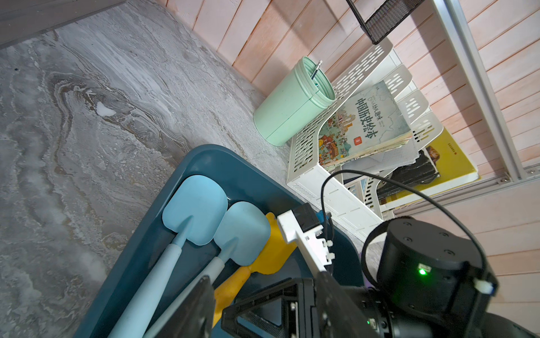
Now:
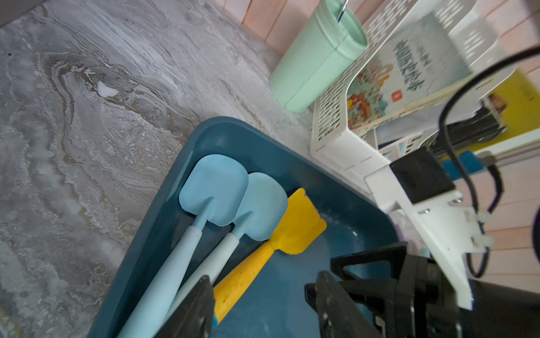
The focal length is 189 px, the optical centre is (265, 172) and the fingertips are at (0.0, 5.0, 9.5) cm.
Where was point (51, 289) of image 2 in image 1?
[22, 299]
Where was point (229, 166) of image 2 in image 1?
[211, 188]
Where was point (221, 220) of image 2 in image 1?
[199, 240]
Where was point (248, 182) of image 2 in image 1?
[227, 204]
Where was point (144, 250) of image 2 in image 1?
[130, 264]
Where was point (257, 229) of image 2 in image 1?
[241, 254]
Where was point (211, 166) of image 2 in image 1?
[194, 186]
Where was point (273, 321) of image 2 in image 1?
out of view
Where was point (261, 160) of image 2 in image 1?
[243, 186]
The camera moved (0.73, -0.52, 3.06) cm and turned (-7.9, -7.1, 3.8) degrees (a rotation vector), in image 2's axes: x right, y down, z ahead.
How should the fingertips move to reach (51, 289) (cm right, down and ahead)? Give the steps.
Same point in image 1: (22, 299)
Lens distortion: small
Corrected for the turn = (22, 299) rotated by (7.9, 7.1, -3.8) degrees = (96, 263)
Shift in x = 96 - 51 = 45 px
Pixels from centre = 96 - 265 = -169 px
Depth = (focal length × move right - pixels from centre × move ahead) / shift = (189 × 0.73 - (-169) × 3.06) / 45 = (137.97 - (-517.14)) / 45 = 655.11 / 45 = 14.6 cm
Right of the camera ≈ -16.6 cm
Down from the camera ≈ 8.4 cm
From the fingertips = (right, down, depth) - fingertips = (-16.6, 8.4, 14.6) - (0.0, 5.0, 9.5) = (-16.6, 3.4, 5.1) cm
Would the fingertips close on that exact spot? no
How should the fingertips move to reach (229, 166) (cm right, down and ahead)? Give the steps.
Same point in image 1: (211, 188)
Lens distortion: small, but non-square pixels can throw off triangulation
Estimated depth ≈ 24.5 cm
Right of the camera = (x - centre x) × depth / focal length = (229 - 265) × 24.5 / 189 = -4.7 cm
Down from the camera = (y - centre y) × depth / focal length = (166 - 172) × 24.5 / 189 = -0.8 cm
From the fingertips = (right, down, depth) - fingertips = (-4.7, -0.8, 24.5) - (0.0, 5.0, 9.5) = (-4.7, -5.8, 15.0) cm
Would the fingertips close on that exact spot? no
